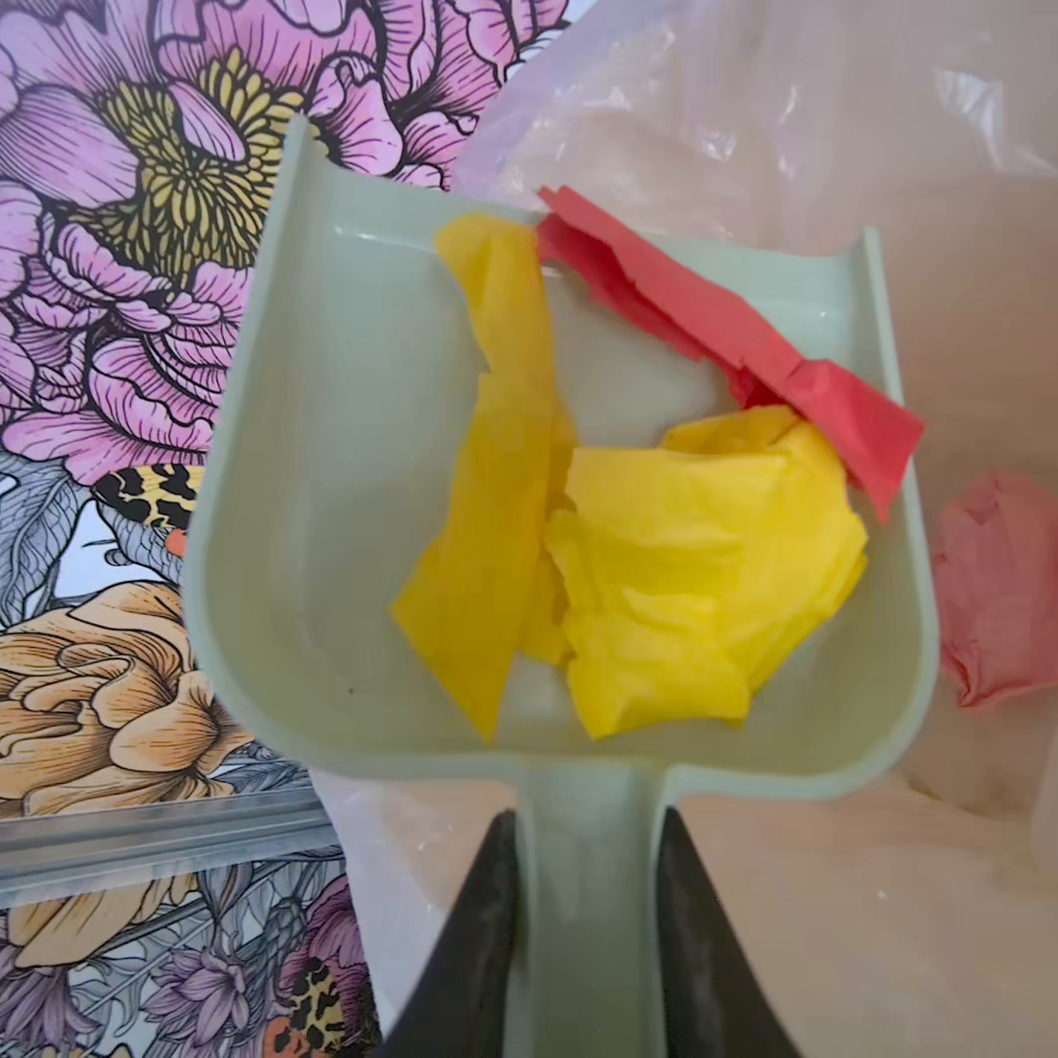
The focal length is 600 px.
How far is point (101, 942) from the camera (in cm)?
45.0
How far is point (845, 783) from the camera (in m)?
0.088
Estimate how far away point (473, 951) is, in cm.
6.7
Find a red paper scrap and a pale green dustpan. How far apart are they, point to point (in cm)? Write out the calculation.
Red paper scrap: pixel (687, 310), depth ≈ 12.7 cm
Pale green dustpan: pixel (357, 368), depth ≈ 12.7 cm
Difference in the image plane ≈ 7.1 cm
Depth difference = 12.7 − 12.7 = 0.0 cm
Straight-line distance = √(difference in the image plane² + depth difference²) = √(7.1² + 0.0²) = 7.1 cm
